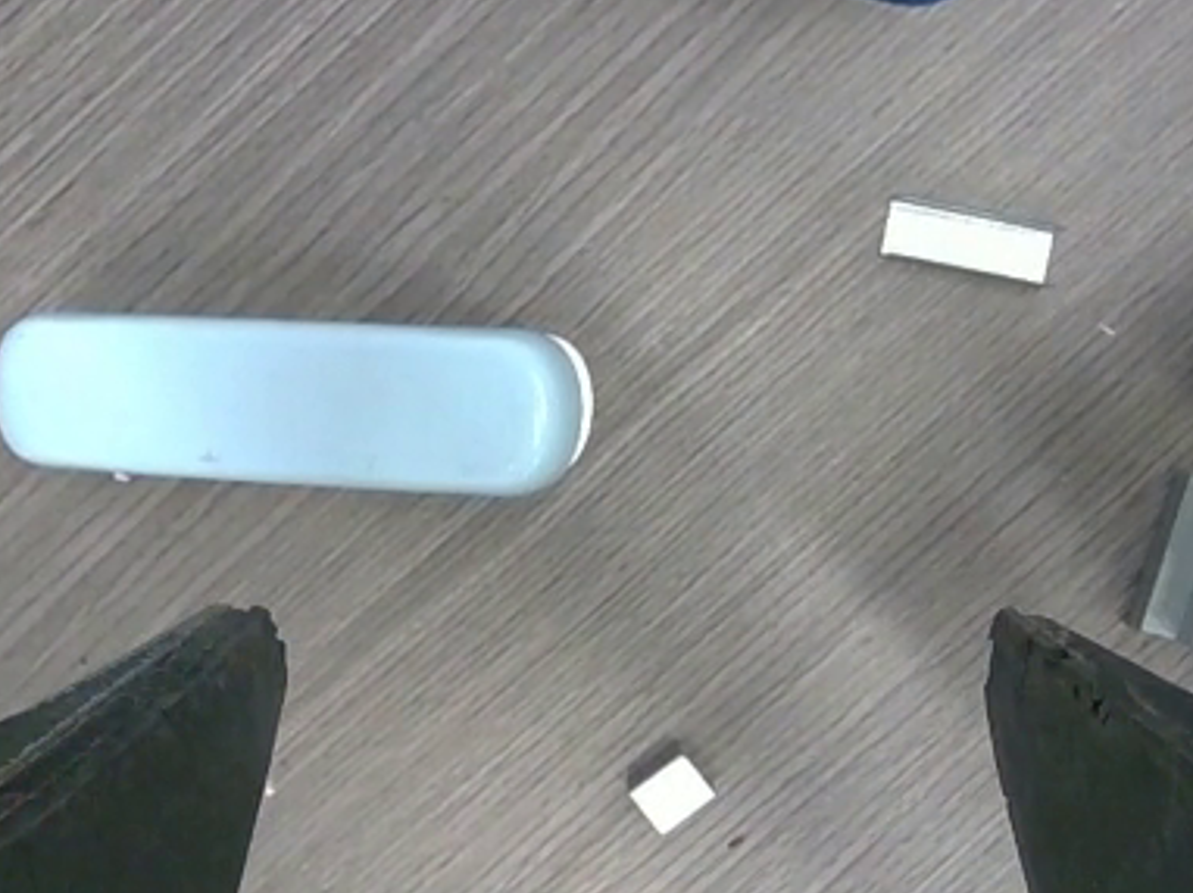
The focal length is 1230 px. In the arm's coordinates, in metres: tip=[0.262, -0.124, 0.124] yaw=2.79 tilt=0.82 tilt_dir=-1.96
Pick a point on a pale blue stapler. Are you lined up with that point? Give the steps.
Pale blue stapler: at (279, 404)
Going straight down, the gripper lands at: (615, 544)
Error right in the image ≈ -0.057 m
Error up in the image ≈ 0.029 m
Image right, in the arm's axes = (cos(yaw), sin(yaw)) = (cos(2.79), sin(2.79)) = (-0.939, 0.344)
Image up, in the arm's axes = (-sin(yaw), cos(yaw)) = (-0.344, -0.939)
Move = error right × image right + error up × image up = -0.057 × (-0.939, 0.344) + 0.029 × (-0.344, -0.939) = (0.044, -0.047) m
New position = tip + move = (0.262, -0.124) + (0.044, -0.047) = (0.306, -0.171) m
Distance to move = √(0.044² + (-0.047)²) = 0.064 m
Lined up (within 0.02 m)? 0.064 ≥ 0.02, so no
